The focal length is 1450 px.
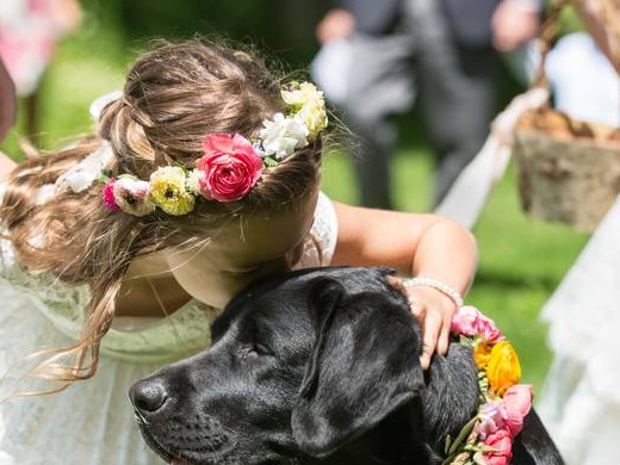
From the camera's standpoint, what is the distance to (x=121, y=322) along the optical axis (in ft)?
9.05

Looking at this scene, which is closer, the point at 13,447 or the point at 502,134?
the point at 13,447

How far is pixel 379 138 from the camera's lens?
6.77 metres

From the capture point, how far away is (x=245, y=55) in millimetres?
2745

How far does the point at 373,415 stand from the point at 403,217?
73 centimetres

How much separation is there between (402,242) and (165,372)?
701 mm

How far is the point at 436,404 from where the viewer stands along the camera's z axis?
2.49m

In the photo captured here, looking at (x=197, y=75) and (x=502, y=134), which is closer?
(x=197, y=75)

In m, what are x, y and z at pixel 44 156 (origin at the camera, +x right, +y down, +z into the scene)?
(-0.54, -0.15, 2.93)

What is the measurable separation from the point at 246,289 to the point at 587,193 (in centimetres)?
162

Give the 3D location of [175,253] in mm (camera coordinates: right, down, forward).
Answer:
(-238, 37, 2565)

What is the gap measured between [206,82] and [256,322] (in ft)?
1.47

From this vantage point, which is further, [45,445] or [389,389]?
[45,445]

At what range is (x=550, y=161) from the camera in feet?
12.9

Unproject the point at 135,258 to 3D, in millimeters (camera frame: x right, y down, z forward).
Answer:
(-311, 46, 2571)

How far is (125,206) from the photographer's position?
8.20 ft

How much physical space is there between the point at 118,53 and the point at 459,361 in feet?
37.9

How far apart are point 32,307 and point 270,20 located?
12.8 meters

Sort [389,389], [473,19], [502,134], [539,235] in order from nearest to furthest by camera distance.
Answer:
[389,389], [502,134], [473,19], [539,235]

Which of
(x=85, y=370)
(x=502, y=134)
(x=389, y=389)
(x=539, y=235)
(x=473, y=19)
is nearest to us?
(x=389, y=389)

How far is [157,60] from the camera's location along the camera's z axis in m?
2.66

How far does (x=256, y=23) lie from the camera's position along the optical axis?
15726 millimetres

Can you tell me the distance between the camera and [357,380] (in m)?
2.35
